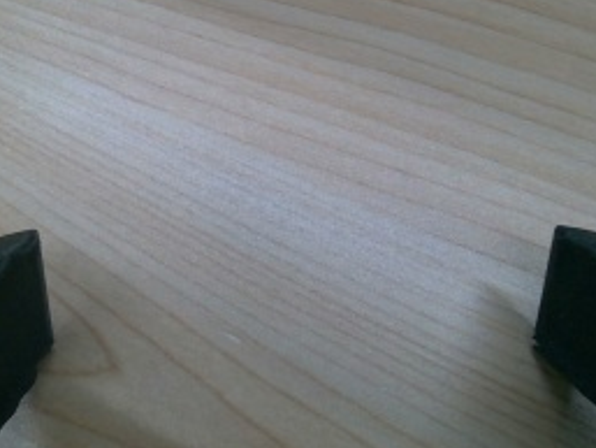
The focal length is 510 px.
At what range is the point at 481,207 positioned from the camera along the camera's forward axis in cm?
13.1

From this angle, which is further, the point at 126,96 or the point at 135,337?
the point at 126,96

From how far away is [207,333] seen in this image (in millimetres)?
112

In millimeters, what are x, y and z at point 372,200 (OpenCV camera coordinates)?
(18, -6, 129)

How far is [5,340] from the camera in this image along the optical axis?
6.9cm

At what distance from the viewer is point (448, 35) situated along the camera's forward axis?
155mm

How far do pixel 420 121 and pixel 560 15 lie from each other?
65 mm

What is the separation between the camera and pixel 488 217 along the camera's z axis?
13.0 cm

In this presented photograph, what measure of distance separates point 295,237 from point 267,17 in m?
0.074

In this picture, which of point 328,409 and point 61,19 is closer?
point 328,409

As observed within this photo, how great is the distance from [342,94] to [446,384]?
3.12 inches

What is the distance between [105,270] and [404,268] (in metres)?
0.070

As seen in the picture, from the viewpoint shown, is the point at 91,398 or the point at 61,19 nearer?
the point at 91,398

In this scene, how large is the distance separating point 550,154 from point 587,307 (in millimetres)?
69

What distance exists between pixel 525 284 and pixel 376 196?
0.130ft

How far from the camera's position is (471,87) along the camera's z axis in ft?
0.483

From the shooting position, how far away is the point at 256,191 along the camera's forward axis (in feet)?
0.418

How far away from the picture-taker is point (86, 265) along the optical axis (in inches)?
4.54

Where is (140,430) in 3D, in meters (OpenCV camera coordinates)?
(-0.032, 0.042, 0.102)

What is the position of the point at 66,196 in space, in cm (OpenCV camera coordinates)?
(-5.9, -0.7, 12.2)

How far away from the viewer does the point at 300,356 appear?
11.1cm
